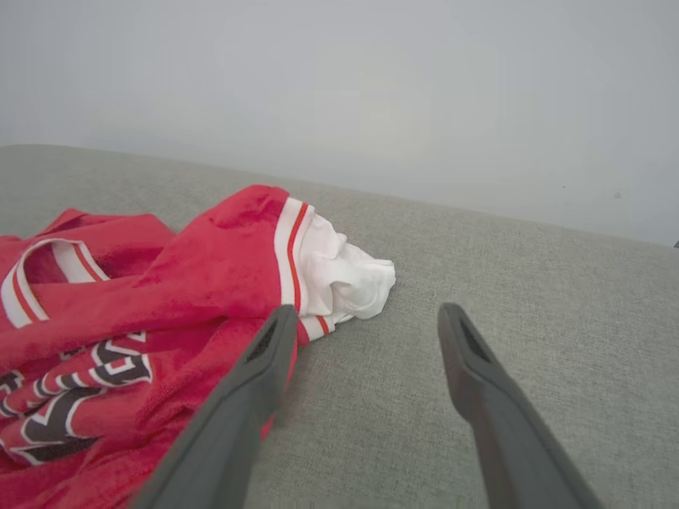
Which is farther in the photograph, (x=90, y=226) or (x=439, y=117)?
(x=439, y=117)

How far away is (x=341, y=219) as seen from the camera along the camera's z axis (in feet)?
1.08

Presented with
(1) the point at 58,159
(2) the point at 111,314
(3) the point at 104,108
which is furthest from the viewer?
(3) the point at 104,108

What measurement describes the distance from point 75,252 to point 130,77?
38.4 cm

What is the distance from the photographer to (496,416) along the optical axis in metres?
0.07

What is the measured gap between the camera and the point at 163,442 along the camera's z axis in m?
0.16

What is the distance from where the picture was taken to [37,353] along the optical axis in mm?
168

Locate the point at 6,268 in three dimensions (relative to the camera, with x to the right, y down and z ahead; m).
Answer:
(-0.206, 0.009, 0.222)

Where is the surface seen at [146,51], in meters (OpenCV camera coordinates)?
(-0.256, -0.270, 0.473)

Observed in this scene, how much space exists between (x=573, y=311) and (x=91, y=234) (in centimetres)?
35.3

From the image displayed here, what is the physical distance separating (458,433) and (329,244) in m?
0.13

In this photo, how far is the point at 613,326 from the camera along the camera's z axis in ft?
0.77

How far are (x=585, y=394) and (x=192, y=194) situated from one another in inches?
14.59

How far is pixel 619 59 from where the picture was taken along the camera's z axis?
1.061 feet

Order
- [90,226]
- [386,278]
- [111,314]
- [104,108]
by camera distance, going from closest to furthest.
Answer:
[111,314], [386,278], [90,226], [104,108]

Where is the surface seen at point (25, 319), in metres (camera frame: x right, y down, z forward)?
(-0.172, 0.036, 0.197)

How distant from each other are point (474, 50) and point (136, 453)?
43.1 centimetres

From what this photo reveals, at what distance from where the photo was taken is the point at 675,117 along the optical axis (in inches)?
13.39

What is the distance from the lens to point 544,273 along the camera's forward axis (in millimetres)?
273

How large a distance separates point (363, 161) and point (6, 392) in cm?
42.5

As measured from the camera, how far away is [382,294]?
0.23 metres

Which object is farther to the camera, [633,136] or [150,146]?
[150,146]

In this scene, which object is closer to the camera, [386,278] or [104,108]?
[386,278]
